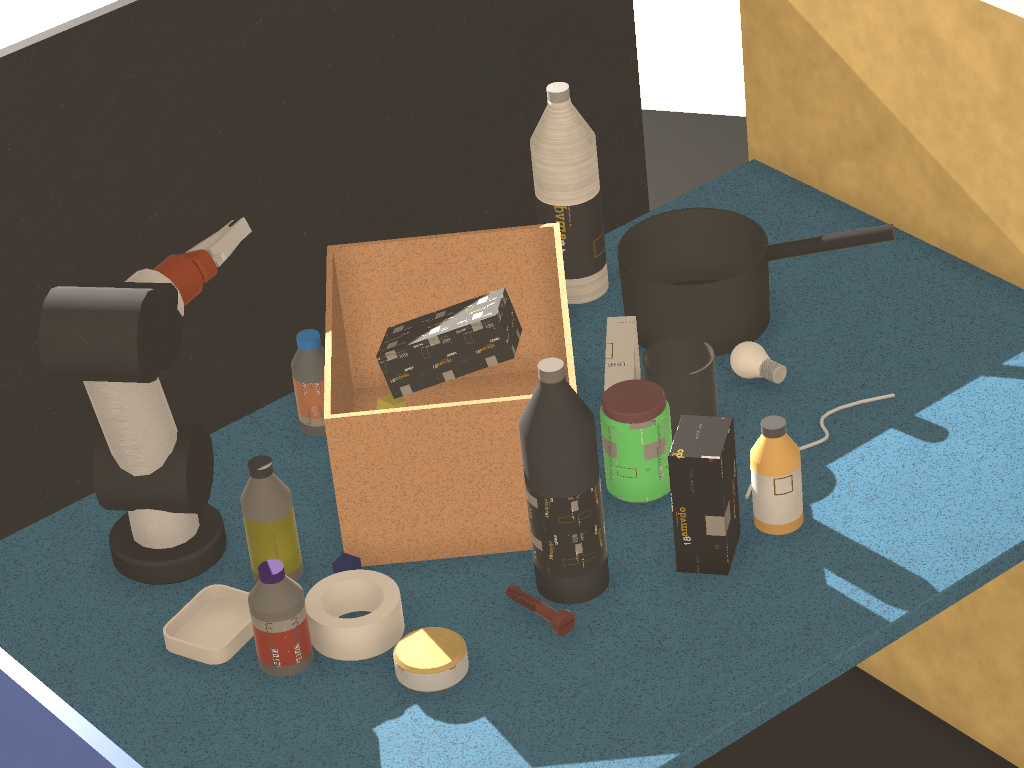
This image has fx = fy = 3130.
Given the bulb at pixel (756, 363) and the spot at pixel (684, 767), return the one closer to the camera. The spot at pixel (684, 767).
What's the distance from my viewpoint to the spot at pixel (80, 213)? 4.16 m.
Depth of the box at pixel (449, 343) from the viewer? 3.85 m.
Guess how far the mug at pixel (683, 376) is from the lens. 3.90 m.
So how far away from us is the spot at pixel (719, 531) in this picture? 3.69 m.
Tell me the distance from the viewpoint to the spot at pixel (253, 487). 3.73 m.
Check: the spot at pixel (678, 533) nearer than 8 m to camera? Yep.
